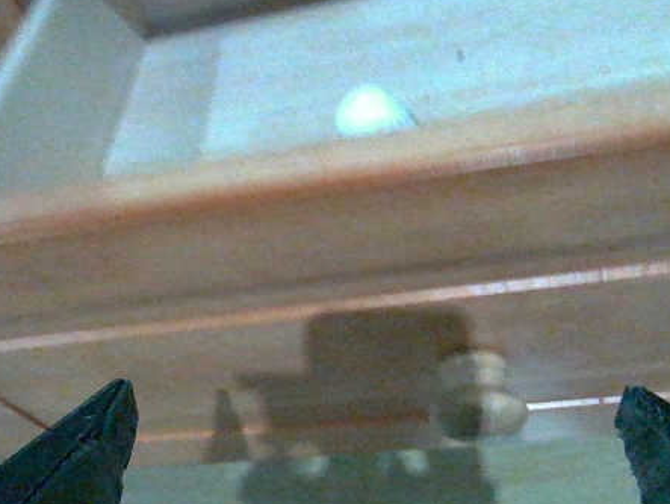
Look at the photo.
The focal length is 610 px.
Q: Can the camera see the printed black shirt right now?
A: nope
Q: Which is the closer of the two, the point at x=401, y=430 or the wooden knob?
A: the wooden knob
